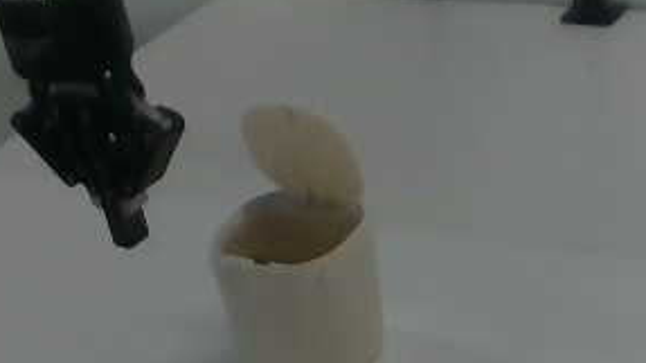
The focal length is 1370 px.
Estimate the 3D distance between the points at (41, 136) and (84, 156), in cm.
3.8
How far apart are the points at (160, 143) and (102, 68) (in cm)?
5.5
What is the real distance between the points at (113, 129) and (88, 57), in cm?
5.2
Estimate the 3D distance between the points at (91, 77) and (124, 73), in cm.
2.0
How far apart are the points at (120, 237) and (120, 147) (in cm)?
6.2
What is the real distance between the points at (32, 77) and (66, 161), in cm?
8.2
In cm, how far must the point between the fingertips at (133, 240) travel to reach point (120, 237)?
1.4
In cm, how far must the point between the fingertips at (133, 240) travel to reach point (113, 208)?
3.2
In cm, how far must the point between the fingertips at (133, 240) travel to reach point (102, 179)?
5.3
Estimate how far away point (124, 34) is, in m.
0.818
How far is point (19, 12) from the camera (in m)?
0.789
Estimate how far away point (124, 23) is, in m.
0.821
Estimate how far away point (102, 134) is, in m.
0.839
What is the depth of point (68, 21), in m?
0.788
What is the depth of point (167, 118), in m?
0.827
